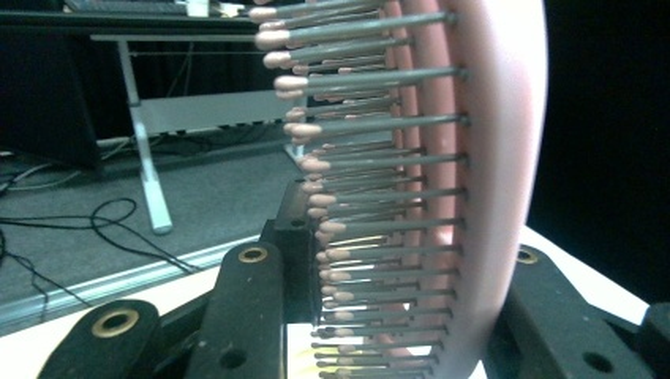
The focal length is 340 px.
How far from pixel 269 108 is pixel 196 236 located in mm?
729

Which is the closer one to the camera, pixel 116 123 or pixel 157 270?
pixel 157 270

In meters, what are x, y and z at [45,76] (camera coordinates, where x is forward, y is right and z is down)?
(1.200, -1.023, -0.401)

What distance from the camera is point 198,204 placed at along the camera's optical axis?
148.4cm

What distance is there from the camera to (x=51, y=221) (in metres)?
1.304

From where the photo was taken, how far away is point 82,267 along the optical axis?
1.146 metres

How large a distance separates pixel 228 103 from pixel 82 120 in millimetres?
566

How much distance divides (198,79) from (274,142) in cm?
57.5

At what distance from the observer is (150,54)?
4.536 ft

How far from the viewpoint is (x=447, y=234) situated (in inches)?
2.47

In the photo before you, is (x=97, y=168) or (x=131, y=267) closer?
(x=131, y=267)

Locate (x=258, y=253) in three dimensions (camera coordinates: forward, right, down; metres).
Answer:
(0.077, -0.017, 0.014)

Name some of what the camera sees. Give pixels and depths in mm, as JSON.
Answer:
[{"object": "pink plastic brush", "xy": [492, 158], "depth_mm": 53}]

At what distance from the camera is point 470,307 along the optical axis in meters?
0.065

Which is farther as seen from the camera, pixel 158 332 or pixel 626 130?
pixel 626 130

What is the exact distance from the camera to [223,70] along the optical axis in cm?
162.2

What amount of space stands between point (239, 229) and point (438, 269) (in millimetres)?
1375

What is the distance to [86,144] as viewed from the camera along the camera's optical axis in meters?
1.314
